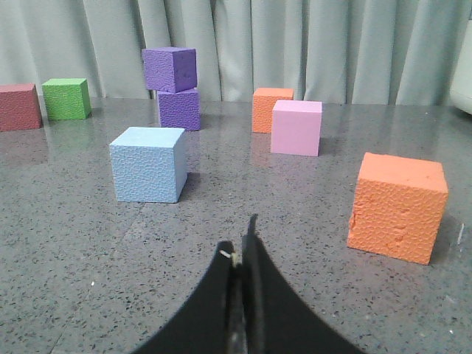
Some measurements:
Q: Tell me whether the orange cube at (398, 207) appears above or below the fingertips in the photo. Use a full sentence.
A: In the photo, the orange cube at (398, 207) is above the fingertips.
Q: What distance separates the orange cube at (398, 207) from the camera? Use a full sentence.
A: From where the picture was taken, the orange cube at (398, 207) is about 25.0 cm away.
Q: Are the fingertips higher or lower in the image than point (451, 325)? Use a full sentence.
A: In the image, the fingertips appear higher than point (451, 325).
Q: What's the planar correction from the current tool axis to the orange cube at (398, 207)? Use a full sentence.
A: The alignment correction needed for the orange cube at (398, 207) in the gripper frame is 11.1 cm right and 4.1 cm down.
